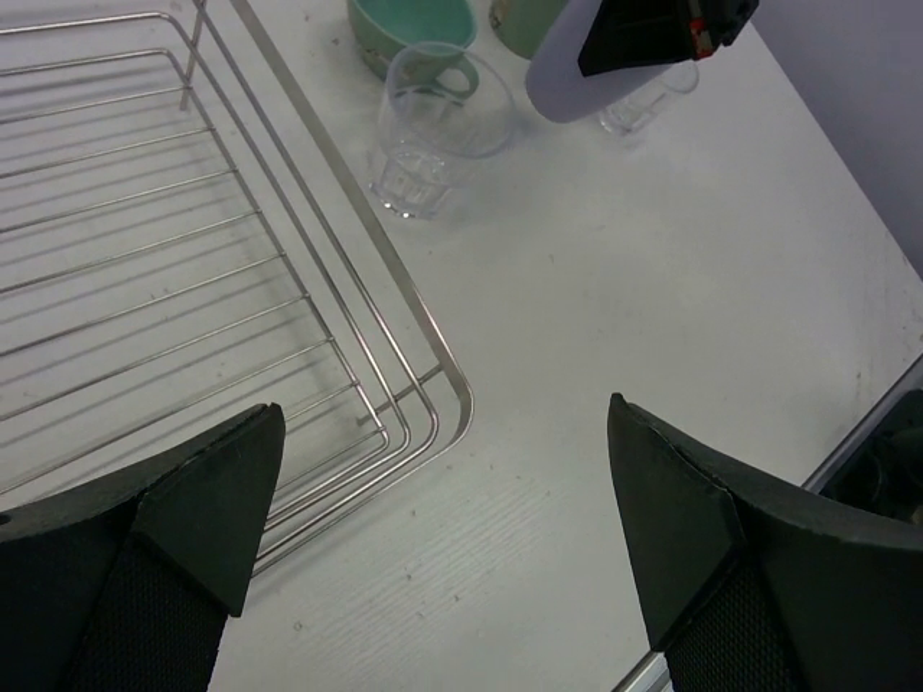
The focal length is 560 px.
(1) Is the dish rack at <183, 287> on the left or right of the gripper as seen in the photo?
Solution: Left.
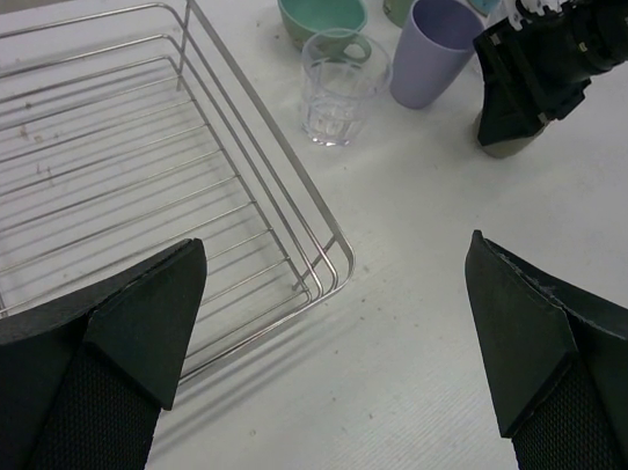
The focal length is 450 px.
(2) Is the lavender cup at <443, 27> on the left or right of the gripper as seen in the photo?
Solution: Right.
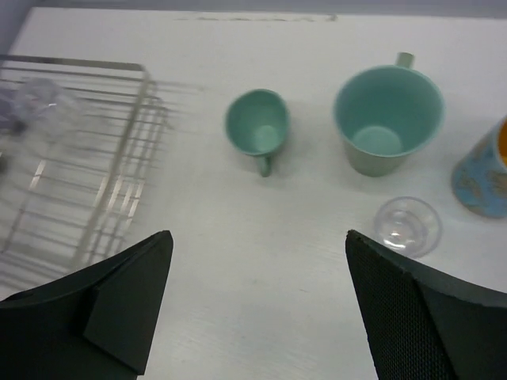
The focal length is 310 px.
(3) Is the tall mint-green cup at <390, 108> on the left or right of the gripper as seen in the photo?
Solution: Right.
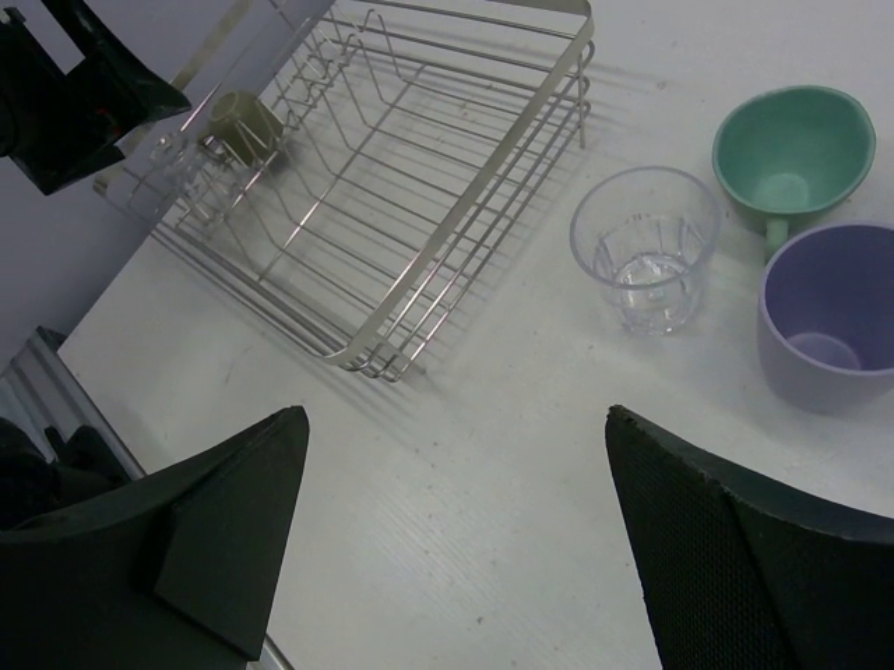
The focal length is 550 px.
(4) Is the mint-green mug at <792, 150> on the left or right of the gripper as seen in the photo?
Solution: Right.
